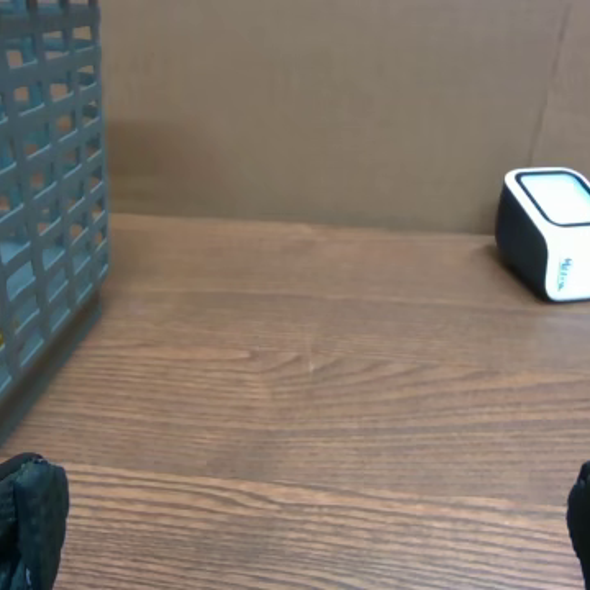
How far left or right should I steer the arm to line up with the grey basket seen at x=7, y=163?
That's 161 mm left.
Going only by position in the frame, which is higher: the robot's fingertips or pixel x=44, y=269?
In the frame, pixel x=44, y=269 appears higher than the robot's fingertips.
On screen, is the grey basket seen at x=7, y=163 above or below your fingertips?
In the image, the grey basket seen at x=7, y=163 is above the fingertips.
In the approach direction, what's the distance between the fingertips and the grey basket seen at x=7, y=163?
I'd say 209 mm.
